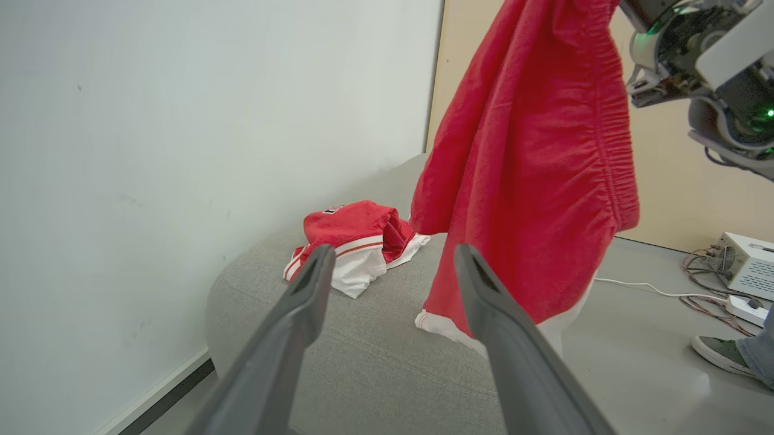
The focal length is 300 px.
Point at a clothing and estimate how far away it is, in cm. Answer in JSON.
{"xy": [375, 240], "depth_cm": 41.4}
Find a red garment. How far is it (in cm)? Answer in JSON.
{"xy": [528, 189], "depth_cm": 20.3}
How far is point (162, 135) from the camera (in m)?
0.47
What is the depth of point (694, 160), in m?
1.19
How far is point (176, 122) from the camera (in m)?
0.48
